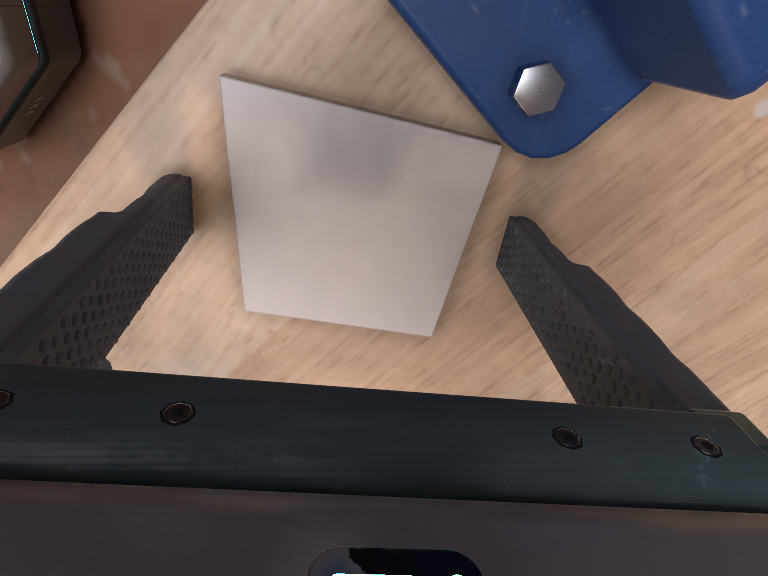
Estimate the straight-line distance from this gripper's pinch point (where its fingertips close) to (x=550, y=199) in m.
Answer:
0.083

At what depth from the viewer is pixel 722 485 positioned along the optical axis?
7.3 cm

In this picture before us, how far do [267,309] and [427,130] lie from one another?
10.1cm

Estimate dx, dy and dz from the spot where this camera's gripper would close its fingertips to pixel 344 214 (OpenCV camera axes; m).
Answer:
(-0.003, -0.002, -0.010)

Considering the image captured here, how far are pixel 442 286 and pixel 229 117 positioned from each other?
108 mm

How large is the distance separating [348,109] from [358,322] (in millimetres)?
91

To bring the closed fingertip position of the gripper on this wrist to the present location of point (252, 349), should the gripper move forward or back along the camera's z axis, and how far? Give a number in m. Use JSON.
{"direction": "forward", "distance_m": 0.029}

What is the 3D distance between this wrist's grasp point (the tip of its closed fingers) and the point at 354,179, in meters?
0.022

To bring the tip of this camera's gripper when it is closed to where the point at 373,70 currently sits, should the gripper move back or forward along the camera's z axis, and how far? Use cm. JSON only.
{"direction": "back", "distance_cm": 2.8}

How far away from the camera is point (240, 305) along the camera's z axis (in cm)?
22.3

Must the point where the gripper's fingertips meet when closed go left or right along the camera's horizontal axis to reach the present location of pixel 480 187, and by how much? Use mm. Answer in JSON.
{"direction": "right", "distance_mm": 51}

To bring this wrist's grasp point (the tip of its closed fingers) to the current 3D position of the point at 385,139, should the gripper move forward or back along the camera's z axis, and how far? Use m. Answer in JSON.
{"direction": "back", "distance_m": 0.023}

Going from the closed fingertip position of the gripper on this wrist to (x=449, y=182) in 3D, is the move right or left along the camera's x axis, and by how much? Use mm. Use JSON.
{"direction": "right", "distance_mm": 38}

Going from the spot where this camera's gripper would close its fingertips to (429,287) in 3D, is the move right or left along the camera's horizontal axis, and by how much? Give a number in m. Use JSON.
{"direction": "right", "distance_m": 0.032}

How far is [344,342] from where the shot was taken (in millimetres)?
236

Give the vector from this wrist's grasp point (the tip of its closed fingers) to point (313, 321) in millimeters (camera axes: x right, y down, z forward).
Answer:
(-20, 42, 23)

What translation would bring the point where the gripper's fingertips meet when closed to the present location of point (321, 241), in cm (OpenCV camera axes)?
(-1.3, 0.8, -0.5)

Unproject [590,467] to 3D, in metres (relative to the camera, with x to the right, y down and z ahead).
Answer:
(0.030, 0.026, 0.072)

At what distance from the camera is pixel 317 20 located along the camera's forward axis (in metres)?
0.170

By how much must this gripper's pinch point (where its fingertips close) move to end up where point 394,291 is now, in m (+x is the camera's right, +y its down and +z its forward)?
(0.017, 0.028, 0.009)
